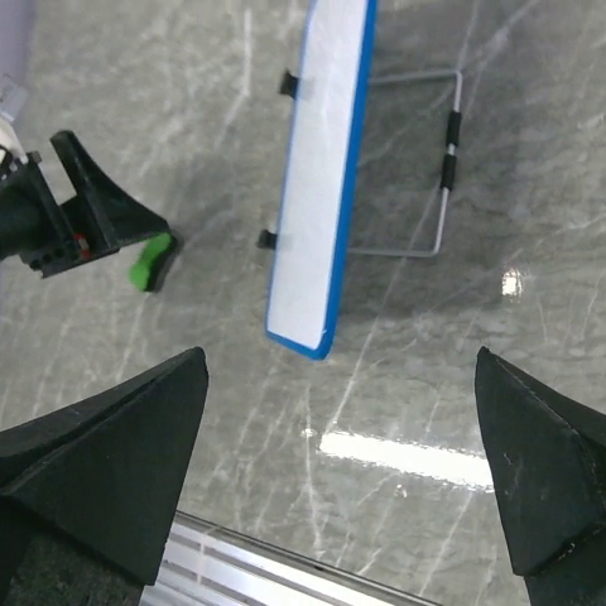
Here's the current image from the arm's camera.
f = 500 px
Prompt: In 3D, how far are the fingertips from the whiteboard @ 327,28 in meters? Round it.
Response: 0.31 metres

